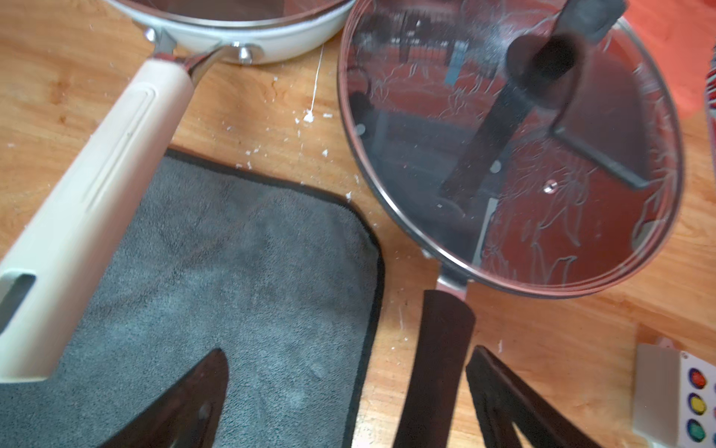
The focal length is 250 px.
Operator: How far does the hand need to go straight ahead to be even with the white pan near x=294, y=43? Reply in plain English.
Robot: Along the gripper's pointing direction, the white pan near x=294, y=43 lies ahead of the fingertips by 8.1 inches.
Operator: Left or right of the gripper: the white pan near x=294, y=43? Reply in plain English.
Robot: To line up with the white pan near x=294, y=43, the gripper must shift left.
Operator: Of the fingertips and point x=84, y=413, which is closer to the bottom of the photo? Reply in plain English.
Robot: Point x=84, y=413 is closer to the bottom edge than the fingertips.
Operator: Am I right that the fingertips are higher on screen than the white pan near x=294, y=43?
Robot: No.
